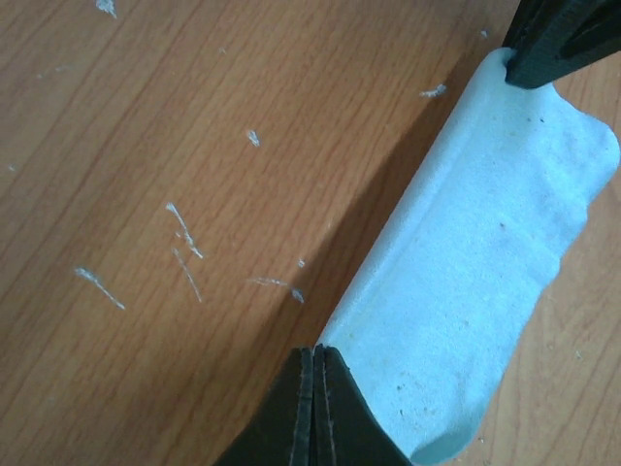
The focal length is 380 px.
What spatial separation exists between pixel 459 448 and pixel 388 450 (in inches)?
2.91

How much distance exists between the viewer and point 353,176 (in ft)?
0.423

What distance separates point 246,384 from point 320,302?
0.033m

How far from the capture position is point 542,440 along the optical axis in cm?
12.1

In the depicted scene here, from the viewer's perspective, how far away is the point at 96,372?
0.109 meters

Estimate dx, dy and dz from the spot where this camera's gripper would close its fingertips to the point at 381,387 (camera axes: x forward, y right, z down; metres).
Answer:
(0.010, 0.019, 0.008)

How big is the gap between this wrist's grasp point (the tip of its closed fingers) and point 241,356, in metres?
0.029

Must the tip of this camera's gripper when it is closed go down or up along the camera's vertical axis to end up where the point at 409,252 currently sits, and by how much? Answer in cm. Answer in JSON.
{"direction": "up", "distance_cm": 2.9}

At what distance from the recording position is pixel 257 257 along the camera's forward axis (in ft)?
0.395

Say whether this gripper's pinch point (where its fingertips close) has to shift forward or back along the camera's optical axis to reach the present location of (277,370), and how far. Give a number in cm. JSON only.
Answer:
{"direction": "forward", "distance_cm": 2.0}

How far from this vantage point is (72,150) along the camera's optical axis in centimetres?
11.9

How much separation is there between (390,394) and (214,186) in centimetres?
8.2

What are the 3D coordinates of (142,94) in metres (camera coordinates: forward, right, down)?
(0.125, -0.055, -0.046)

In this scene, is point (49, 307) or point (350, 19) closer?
point (49, 307)

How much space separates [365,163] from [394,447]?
9.4cm

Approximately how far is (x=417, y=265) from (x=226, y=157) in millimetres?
70

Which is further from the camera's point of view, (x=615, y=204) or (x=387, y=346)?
(x=615, y=204)

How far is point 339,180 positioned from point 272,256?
34mm

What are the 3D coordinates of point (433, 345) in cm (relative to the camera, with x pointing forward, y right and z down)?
(10.7, 3.6, 3.1)

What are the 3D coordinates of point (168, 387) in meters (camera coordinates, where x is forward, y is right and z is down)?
(0.111, -0.041, 0.045)

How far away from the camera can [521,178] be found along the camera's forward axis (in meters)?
0.118

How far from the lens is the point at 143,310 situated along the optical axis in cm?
11.4

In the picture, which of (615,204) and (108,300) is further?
(615,204)

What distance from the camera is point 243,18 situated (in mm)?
135

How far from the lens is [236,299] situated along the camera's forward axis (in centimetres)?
11.7
